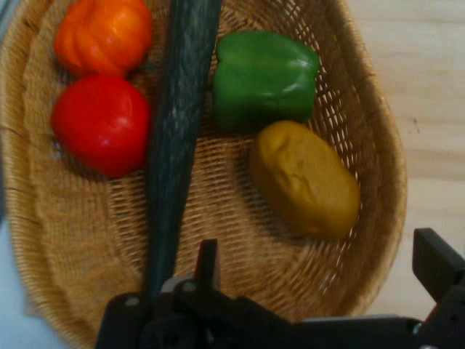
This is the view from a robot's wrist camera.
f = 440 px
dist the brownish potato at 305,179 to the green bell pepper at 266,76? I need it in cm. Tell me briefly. They're about 8 cm apart.
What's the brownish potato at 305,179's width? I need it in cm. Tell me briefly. The brownish potato at 305,179: about 6 cm.
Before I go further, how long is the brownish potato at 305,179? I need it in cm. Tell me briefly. Around 9 cm long.
